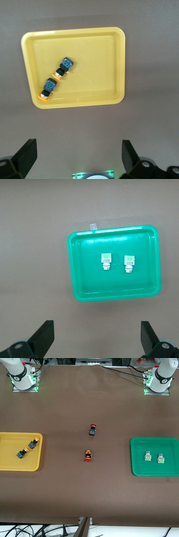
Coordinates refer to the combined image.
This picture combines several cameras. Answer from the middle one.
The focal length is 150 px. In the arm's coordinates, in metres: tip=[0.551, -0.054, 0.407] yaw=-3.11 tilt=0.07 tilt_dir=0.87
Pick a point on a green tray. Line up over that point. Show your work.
Green tray: pixel (87, 286)
Where the gripper would land: (109, 270)
Gap right in the image ~ -0.088 m
Gap up in the image ~ -0.063 m
Image right, in the arm's axes = (cos(yaw), sin(yaw)) = (cos(-3.11), sin(-3.11)) = (-1.000, -0.032)
Image up, in the arm's axes = (-sin(yaw), cos(yaw)) = (0.032, -1.000)
Move = gap right * image right + gap up * image up = -0.088 * (-1.000, -0.032) + (-0.063) * (0.032, -1.000) = (0.086, 0.066) m
New position = tip + move = (0.551, -0.054) + (0.086, 0.066) = (0.637, 0.012) m
Distance to move = sqrt(0.086**2 + 0.066**2) = 0.108 m
Lined up before moving (within 0.02 m)? 0.108 >= 0.02, so no
